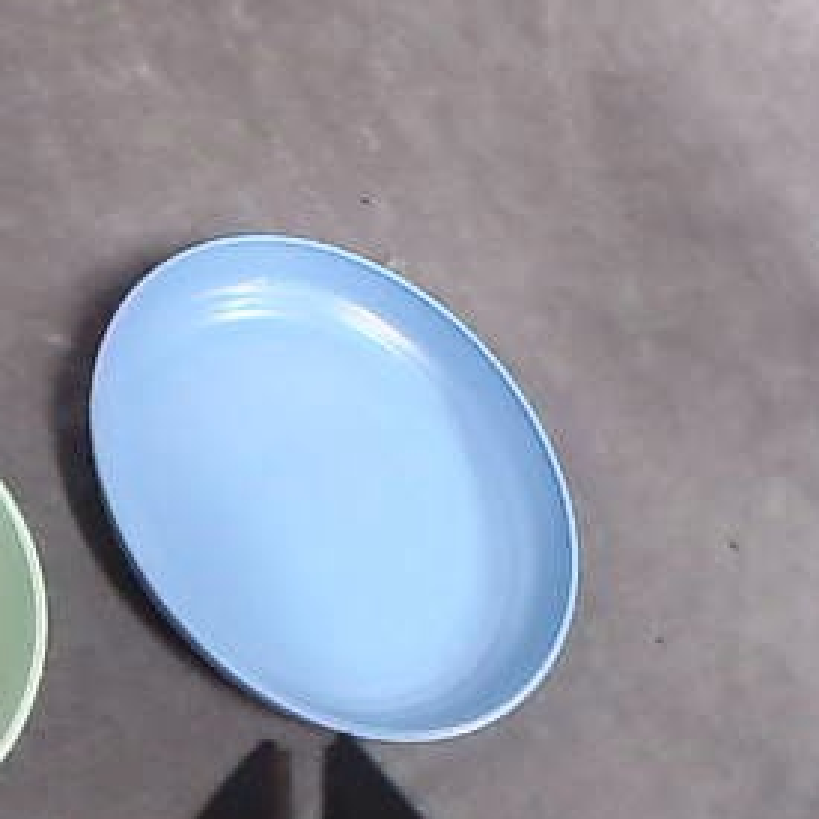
How broad is the blue plate at (335, 483)? Use centimeters. Roughly is fine. Format: JSON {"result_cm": 20}
